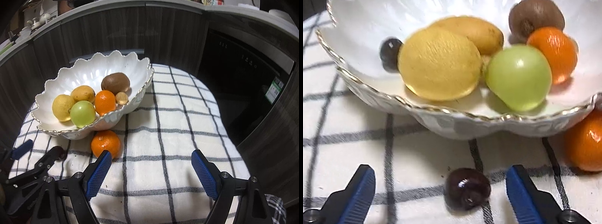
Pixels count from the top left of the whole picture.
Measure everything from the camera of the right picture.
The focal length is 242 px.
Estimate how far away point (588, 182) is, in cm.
14.5
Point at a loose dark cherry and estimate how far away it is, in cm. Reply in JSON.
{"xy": [468, 189], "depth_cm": 13.0}
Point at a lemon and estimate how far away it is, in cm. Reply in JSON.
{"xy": [440, 63], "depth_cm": 15.6}
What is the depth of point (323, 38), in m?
0.157
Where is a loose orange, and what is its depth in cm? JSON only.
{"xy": [593, 140], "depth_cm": 13.5}
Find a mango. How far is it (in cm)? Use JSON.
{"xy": [475, 34], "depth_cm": 19.6}
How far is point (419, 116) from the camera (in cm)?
11.9
